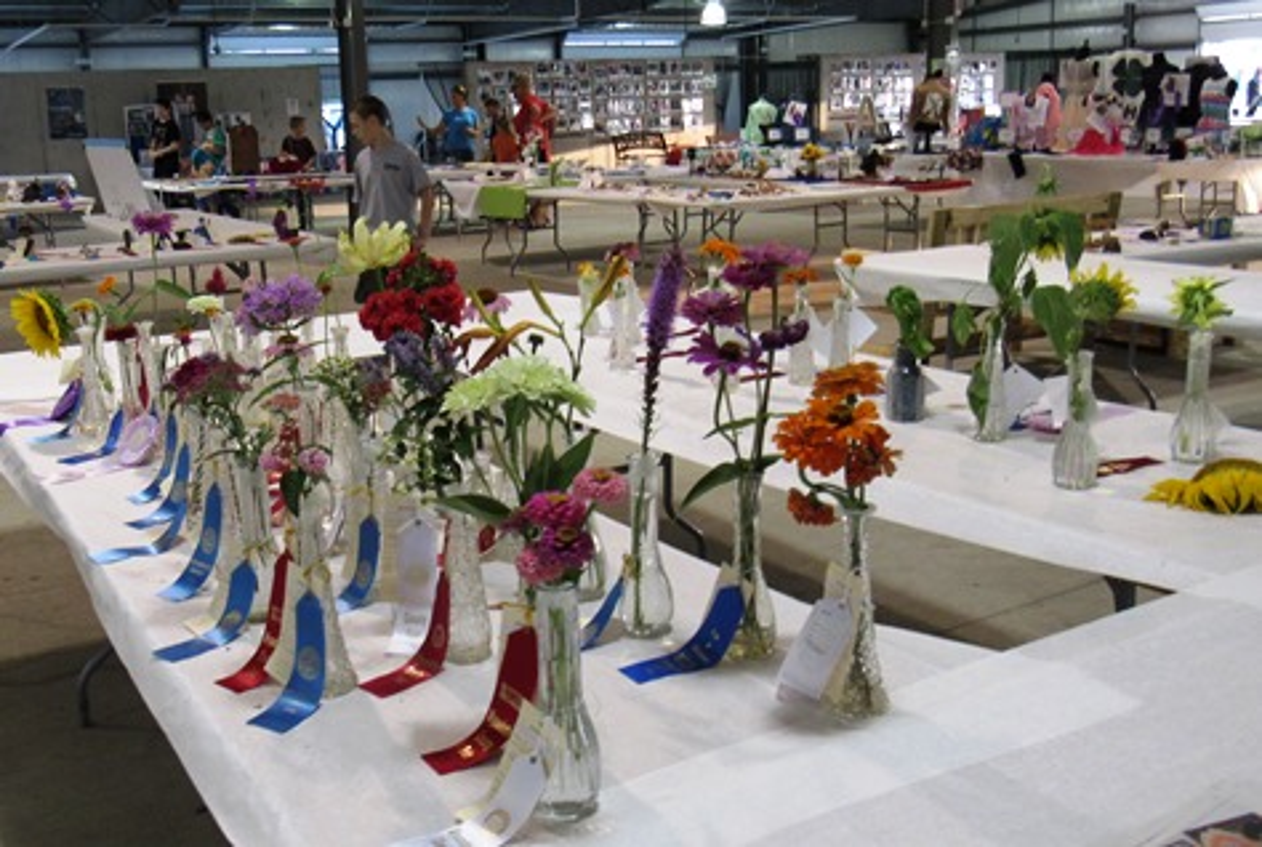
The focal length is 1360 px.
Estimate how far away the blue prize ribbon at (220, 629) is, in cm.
170.7
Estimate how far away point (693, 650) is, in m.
1.524
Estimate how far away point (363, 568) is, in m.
1.803
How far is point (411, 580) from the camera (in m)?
1.659
